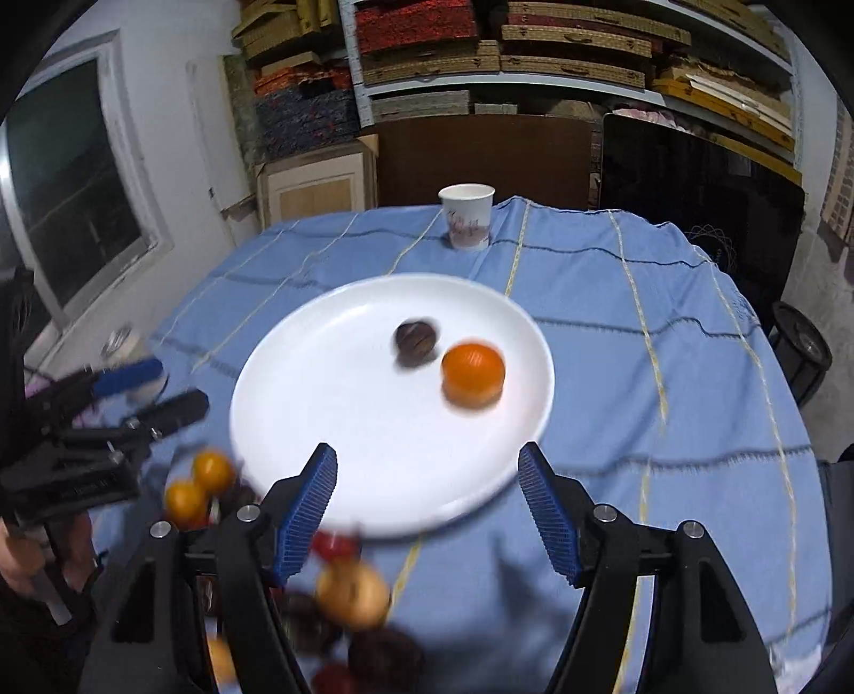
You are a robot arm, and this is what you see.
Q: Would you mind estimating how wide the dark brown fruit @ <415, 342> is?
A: 35 mm wide.
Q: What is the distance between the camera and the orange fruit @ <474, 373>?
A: Somewhere near 222 mm.
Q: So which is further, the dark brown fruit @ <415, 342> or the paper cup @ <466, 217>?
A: Farther: the paper cup
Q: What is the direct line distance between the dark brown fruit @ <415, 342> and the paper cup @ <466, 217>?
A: Just about 220 mm.
